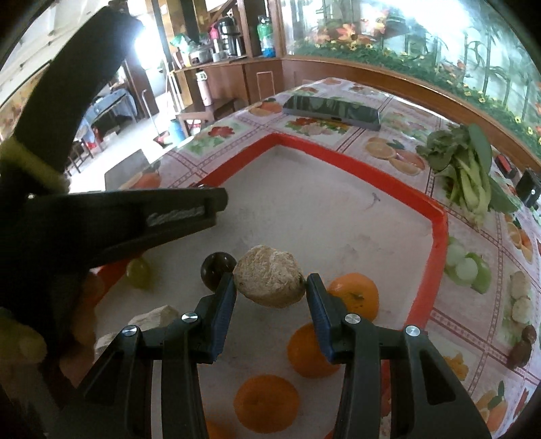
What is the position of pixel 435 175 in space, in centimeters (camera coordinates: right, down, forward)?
(21.2, -6.4, 19.6)

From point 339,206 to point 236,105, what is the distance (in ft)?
4.589

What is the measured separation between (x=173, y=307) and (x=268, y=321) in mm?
72

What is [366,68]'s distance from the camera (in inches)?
29.42

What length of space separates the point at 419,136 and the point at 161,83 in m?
4.468

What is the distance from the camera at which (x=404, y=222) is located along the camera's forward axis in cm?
15.9

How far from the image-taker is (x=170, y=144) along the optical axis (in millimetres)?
1790

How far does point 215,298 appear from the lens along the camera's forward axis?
90 millimetres

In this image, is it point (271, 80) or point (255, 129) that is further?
point (271, 80)

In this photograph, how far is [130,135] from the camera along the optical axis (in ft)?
7.815

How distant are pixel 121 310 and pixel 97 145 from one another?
361.9 centimetres

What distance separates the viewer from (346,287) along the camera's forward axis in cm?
10.9

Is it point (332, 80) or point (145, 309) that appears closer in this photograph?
point (145, 309)

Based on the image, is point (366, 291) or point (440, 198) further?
point (440, 198)

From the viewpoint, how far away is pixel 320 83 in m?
0.411

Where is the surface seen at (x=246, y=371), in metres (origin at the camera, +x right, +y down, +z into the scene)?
(-0.014, 0.092, 0.107)

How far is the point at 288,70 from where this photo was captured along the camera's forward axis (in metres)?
1.022

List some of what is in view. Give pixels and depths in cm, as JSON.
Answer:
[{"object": "dark round fruit", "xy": [216, 266], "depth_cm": 13.4}, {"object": "green grape", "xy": [138, 272], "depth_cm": 14.2}, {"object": "tan rough round fruit", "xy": [269, 285], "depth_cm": 10.8}, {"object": "tray", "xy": [351, 164], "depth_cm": 18.0}]
